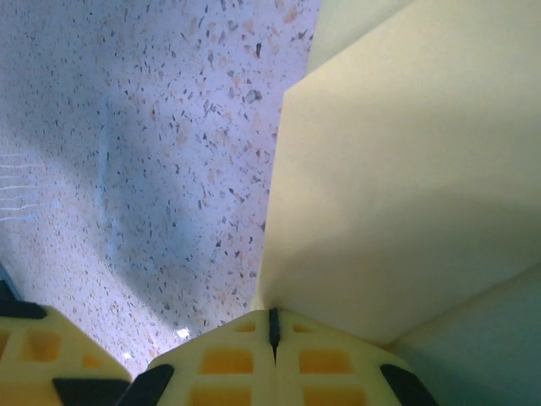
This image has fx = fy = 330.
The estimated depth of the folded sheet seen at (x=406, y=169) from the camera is 6.7 cm.
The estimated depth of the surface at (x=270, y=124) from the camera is 8.9 cm.
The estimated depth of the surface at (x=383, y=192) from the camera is 7.1 cm.
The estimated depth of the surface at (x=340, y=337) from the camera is 7.3 cm.
